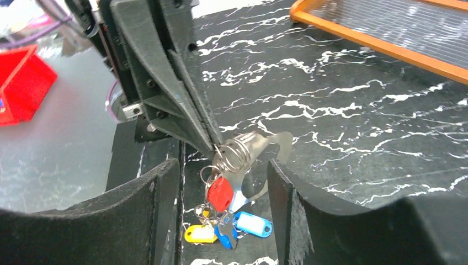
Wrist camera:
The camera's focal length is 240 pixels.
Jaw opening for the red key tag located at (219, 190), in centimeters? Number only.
2
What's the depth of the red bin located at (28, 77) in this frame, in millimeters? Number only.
505
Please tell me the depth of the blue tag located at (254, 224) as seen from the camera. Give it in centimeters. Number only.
29
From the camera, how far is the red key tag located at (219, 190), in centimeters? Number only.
17
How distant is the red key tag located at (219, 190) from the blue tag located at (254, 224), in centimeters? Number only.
14
